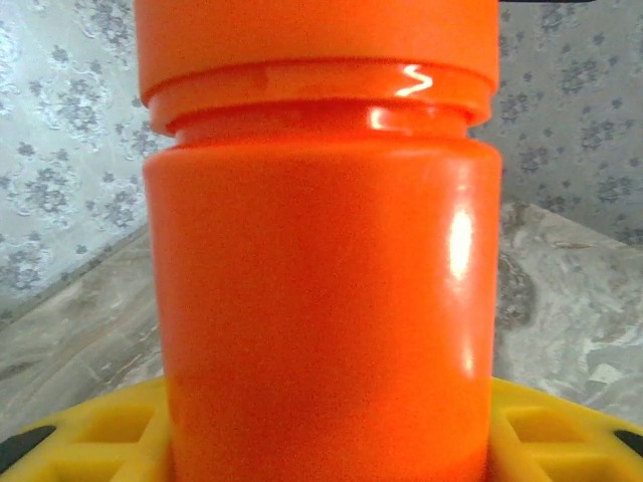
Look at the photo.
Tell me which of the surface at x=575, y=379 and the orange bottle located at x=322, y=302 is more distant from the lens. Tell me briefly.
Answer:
The surface at x=575, y=379 lies farther out.
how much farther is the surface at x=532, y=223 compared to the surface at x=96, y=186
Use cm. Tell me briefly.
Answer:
Around 13.2 cm deeper.
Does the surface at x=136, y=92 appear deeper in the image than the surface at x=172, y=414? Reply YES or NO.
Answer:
YES
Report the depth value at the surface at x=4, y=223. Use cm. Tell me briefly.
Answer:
It's about 35.5 cm away.
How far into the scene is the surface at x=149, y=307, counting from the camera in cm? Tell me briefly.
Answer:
Maybe 40.9 cm.
